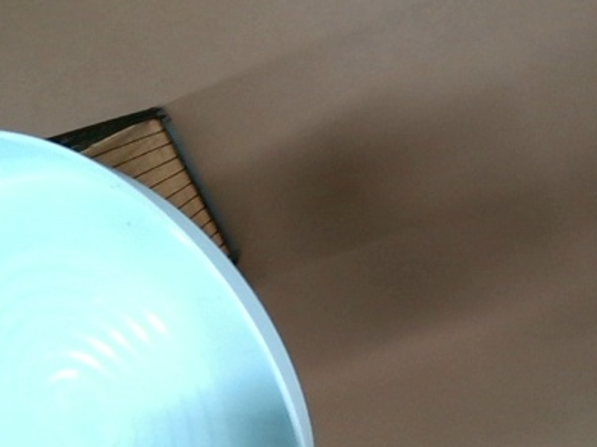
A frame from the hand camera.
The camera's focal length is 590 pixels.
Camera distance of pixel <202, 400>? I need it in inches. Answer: about 6.8 in
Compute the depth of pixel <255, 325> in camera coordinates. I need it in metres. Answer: about 0.150 m
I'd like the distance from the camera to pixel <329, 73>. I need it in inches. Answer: about 19.7 in
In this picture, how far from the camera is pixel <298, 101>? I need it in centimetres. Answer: about 51.5 cm
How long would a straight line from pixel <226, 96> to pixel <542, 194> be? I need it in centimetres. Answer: about 28.3 cm
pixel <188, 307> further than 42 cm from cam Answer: nope
